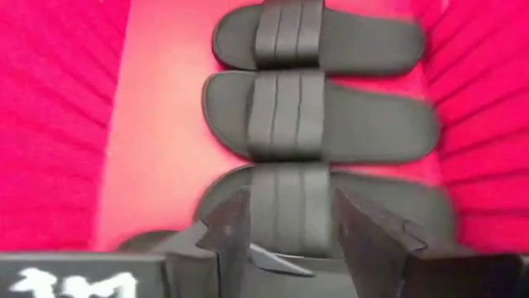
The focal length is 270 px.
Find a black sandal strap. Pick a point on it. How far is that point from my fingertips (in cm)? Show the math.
Where the fingertips would meet: pixel (291, 197), depth ≈ 10.9 cm
Black sandal strap: pixel (289, 29), depth ≈ 28.8 cm
Forward = object depth - fingertip depth = 28.8 - 10.9 = 17.9 cm
Right of the fingertips ≈ 1.6 cm
Down from the fingertips ≈ -15.0 cm
Straight-line distance = √(forward² + right² + down²) = √(17.9² + 1.6² + (-15.0)²) = 23.4 cm
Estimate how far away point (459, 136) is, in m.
0.27
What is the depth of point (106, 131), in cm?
31.4
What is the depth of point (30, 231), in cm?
21.4
